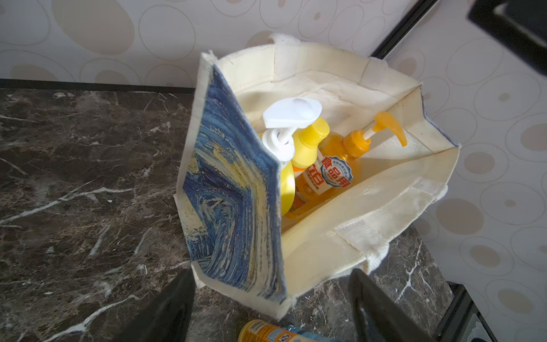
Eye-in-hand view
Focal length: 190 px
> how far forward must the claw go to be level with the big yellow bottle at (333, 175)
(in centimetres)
19.8
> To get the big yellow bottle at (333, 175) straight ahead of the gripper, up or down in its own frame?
down
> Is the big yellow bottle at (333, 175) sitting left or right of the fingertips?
right
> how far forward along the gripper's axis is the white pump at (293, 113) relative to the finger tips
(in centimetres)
7.7
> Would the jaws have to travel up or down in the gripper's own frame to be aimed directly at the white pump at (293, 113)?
up
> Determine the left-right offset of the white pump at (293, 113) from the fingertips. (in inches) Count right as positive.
0.6
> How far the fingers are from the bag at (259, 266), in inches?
1.0
